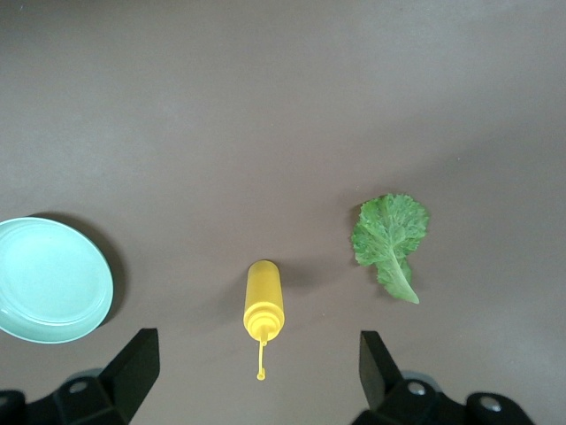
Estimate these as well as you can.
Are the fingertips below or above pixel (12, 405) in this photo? above
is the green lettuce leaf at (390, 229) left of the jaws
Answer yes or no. no
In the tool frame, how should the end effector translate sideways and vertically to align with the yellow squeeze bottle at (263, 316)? 0.011 meters left, 0.080 meters down
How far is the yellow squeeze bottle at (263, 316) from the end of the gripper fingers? ~0.227 meters
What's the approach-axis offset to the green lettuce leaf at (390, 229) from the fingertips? ~0.335 meters
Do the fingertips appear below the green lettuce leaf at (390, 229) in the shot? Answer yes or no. yes
